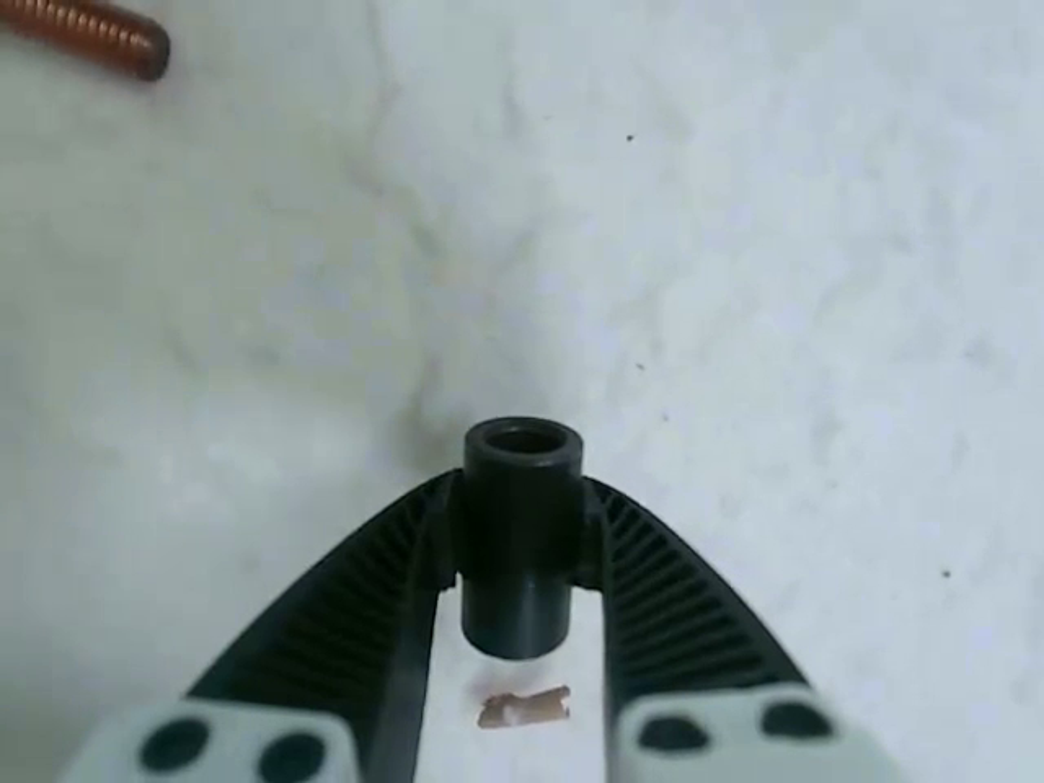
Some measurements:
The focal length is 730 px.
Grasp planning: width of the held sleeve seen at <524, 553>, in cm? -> 1.9 centimeters
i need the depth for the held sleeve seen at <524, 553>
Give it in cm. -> 11.6 centimeters
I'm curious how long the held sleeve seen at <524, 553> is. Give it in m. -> 0.041 meters
